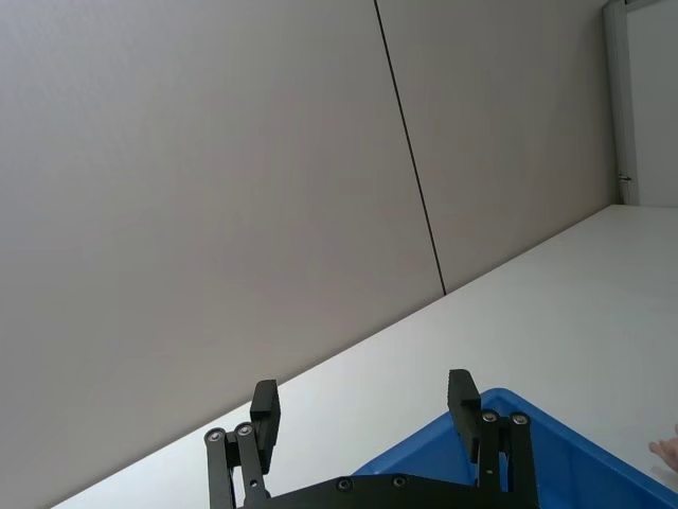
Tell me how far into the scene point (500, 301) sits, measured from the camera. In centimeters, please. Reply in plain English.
The scene depth at point (500, 301) is 58.5 centimeters.
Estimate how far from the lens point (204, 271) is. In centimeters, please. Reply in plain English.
Point (204, 271) is at a depth of 47.6 centimeters.
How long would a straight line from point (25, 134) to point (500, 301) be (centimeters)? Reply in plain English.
A straight line from point (25, 134) to point (500, 301) would be 58.4 centimeters long.
